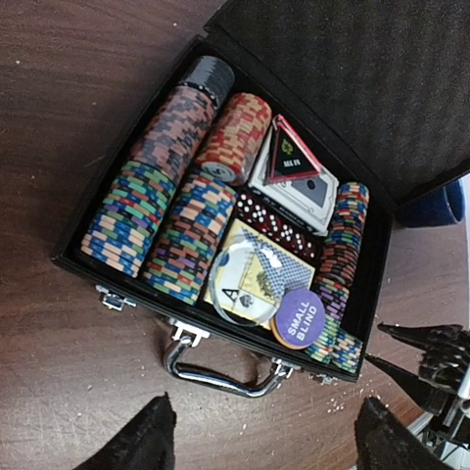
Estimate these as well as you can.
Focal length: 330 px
In a re-render with exponential distance fog, which would show weaker contrast, the dark blue cup or the silver latch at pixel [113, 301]? -> the dark blue cup
If the briefcase slides right in the image, does the sideways gap between it and the silver latch get smaller? -> no
In a top-to-bottom list of what's in the photo, would the briefcase be placed ahead of the silver latch? -> yes
If I'm facing the camera, should I look to my left or right of the silver latch to find the dark blue cup? -> left
Taking the gripper as zero, is the briefcase's sideways error toward the camera's left or right? -> right
If a horizontal line swept up the image from its bottom edge, which would it touch first, the briefcase or the dark blue cup? -> the dark blue cup
